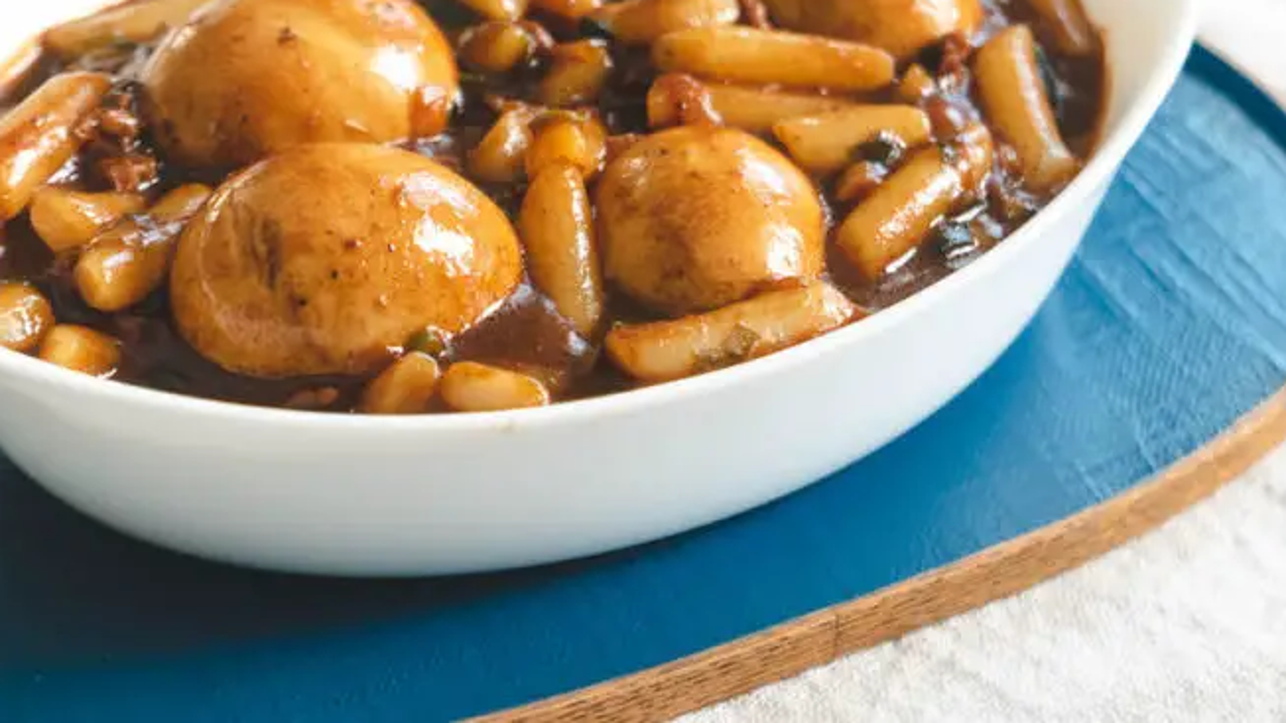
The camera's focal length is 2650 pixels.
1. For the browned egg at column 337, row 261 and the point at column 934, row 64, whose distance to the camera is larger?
the point at column 934, row 64
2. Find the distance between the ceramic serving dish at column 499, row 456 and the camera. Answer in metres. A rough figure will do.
0.39 metres
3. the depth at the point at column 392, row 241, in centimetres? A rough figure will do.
42 centimetres
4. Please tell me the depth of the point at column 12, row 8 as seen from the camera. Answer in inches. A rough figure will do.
20 inches
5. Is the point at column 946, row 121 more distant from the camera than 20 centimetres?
yes
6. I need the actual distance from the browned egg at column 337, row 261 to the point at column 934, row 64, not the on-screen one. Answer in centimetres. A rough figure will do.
13 centimetres
